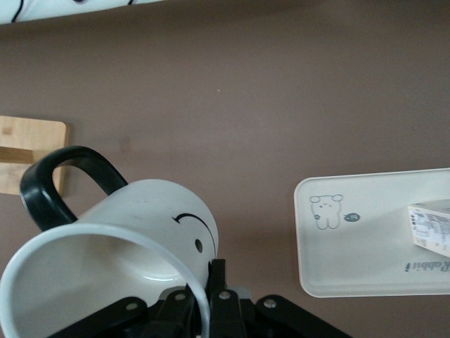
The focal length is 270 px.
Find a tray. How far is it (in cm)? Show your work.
Location: (358, 250)
Edge pixels: (371, 173), (374, 295)
Span in the image = sqrt((374 - 371)^2 + (295 - 173)^2) = 122 px
True span: about 22.0 cm
Distance from the camera = focal length * true span / span in the image = 270 * 22.0 / 122 = 48.7 cm
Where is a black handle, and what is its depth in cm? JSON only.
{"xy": [41, 198], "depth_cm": 11.9}
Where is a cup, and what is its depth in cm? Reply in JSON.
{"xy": [145, 242], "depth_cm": 11.1}
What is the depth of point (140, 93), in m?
0.547
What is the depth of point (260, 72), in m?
0.522
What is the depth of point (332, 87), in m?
0.507
